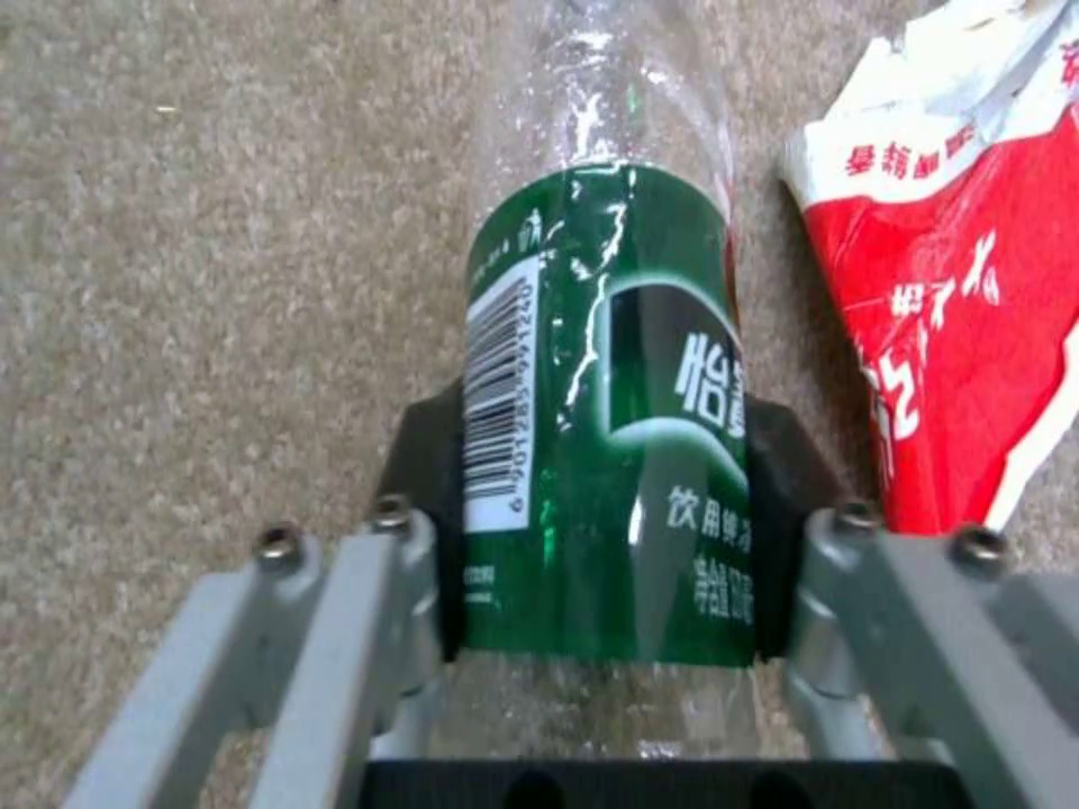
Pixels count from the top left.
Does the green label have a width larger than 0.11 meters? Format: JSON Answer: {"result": false}
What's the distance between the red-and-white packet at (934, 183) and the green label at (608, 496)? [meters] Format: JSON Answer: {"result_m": 0.118}
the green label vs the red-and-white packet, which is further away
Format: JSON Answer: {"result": "red-and-white packet"}
